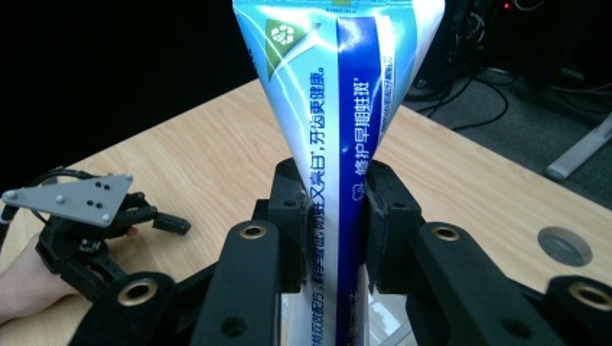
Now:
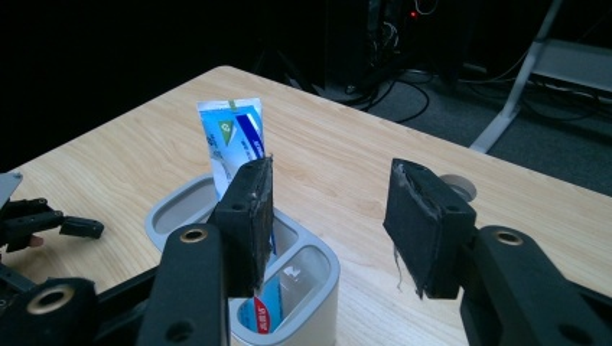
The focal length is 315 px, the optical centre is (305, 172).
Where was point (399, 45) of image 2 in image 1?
[483, 40]
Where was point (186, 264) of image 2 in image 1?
on the gripper
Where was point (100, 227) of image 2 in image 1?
[187, 226]
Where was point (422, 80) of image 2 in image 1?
[503, 81]
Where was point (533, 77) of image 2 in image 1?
out of view
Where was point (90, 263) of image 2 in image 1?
[176, 260]
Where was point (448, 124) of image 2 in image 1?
[526, 136]
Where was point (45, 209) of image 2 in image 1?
[143, 204]
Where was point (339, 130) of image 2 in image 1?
[430, 152]
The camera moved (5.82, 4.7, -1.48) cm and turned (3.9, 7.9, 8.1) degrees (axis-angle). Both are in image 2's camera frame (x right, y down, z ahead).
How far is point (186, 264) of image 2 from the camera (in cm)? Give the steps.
Match in image 1: it moves with the camera, so can't triangulate
Estimated depth ≈ 6.0 cm
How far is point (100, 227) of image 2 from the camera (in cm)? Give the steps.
Match in image 1: (187, 226)
Lens distortion: small
With the camera's turn undone = (187, 226) rotated by (-3.9, -7.9, -8.1) degrees = (143, 273)
Shift in y = 273 - 227 = 46 px
Pixels from centre = 273 - 172 = 101 px
Depth = (focal length * move down - pixels from centre * move ahead) / shift = (315 * 4.7 - 101 * (-1.48)) / 46 = (1480.5 - (-149.48)) / 46 = 1629.98 / 46 = 35.4 cm
